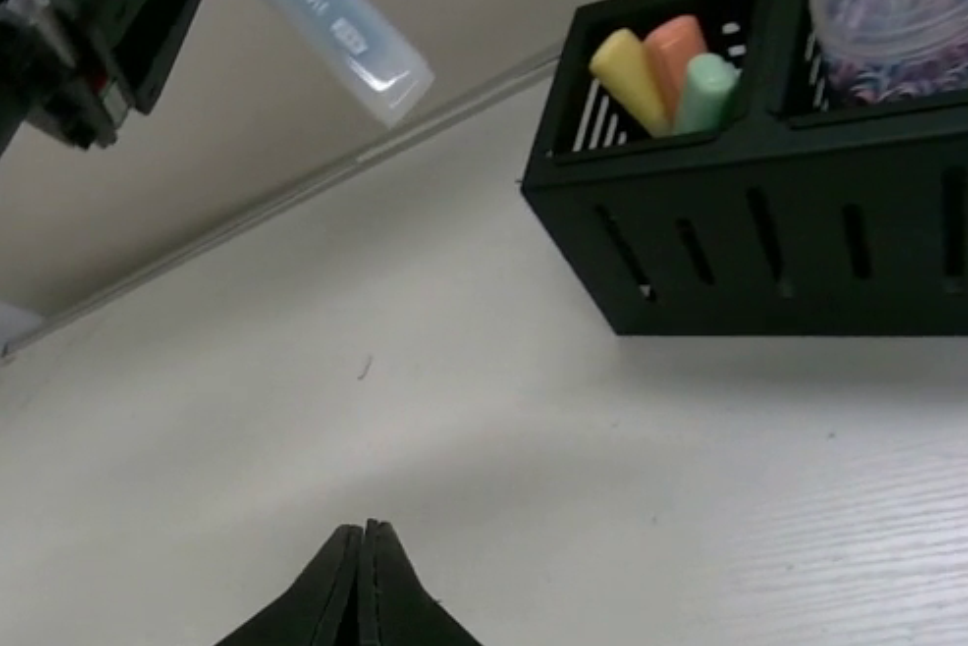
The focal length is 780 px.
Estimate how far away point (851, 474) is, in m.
0.337
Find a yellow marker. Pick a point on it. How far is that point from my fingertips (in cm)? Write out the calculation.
Where the fingertips would meet: pixel (365, 540), depth ≈ 14.9 cm
Yellow marker: pixel (621, 69), depth ≈ 34.6 cm
Forward = object depth − fingertip depth = 34.6 − 14.9 = 19.7 cm
Right of the fingertips ≈ 10.8 cm
Down from the fingertips ≈ -18.5 cm
Distance = √(forward² + right² + down²) = √(19.7² + 10.8² + (-18.5)²) = 29.1 cm
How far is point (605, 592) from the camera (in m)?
0.378
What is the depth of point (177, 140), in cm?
66.1
